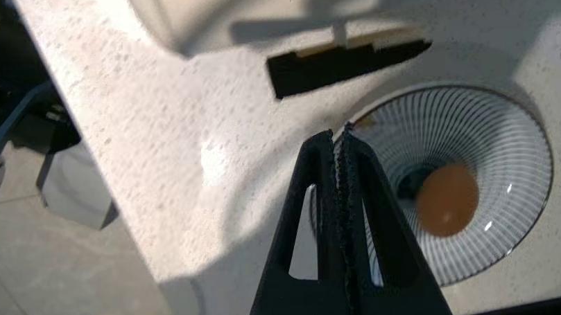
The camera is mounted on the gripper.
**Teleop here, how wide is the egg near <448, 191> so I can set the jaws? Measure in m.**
Approx. 0.04m.

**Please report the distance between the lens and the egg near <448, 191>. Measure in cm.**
Approx. 32cm.

